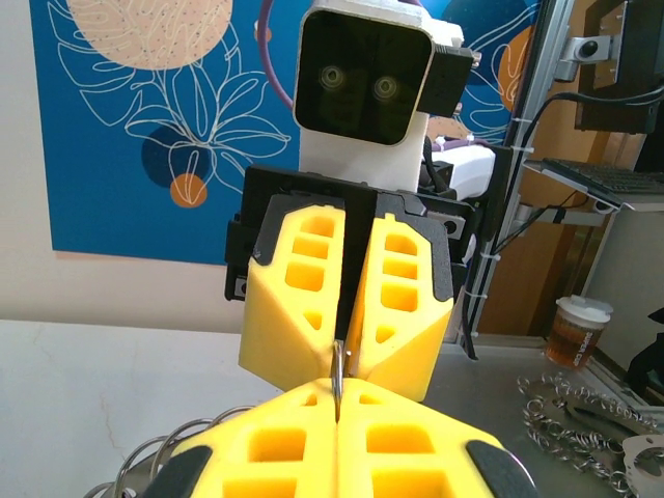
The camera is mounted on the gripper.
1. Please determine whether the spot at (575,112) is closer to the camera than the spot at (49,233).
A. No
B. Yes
A. No
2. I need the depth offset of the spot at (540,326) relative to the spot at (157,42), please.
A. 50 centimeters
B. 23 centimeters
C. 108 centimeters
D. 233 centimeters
A. 50 centimeters
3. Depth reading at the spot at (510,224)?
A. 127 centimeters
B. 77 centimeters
B. 77 centimeters
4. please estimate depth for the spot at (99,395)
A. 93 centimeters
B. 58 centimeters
B. 58 centimeters
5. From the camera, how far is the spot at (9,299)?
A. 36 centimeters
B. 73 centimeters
B. 73 centimeters
